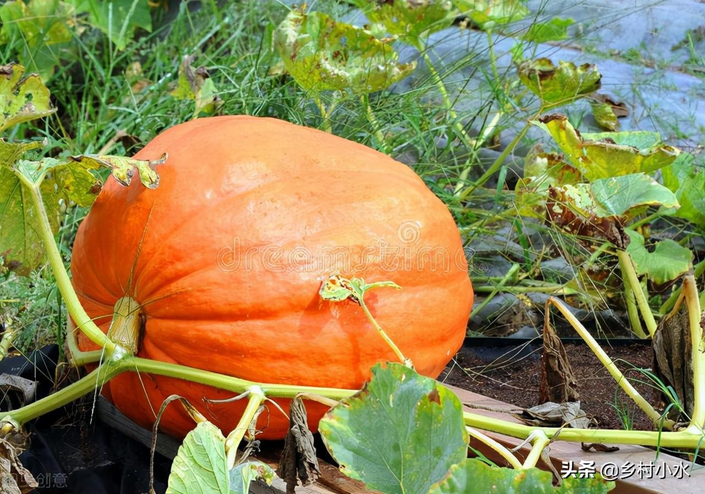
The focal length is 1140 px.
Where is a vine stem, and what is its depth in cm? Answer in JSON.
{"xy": [61, 270], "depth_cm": 186.9}
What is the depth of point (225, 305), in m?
1.871
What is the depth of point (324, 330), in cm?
188.6
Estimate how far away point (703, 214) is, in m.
2.536
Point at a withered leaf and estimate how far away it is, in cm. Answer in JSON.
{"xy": [556, 369], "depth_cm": 201.2}
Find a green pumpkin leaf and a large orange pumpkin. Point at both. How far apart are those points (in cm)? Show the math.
Green pumpkin leaf: at (607, 150), depth ≈ 213.6 cm
Large orange pumpkin: at (269, 265), depth ≈ 187.1 cm
Offset in the image plane ≈ 65.2 cm
Depth offset = 213.6 − 187.1 = 26.5 cm
Distance = √(offset in the image plane² + depth offset²) = √(65.2² + 26.5²) = 70.4 cm
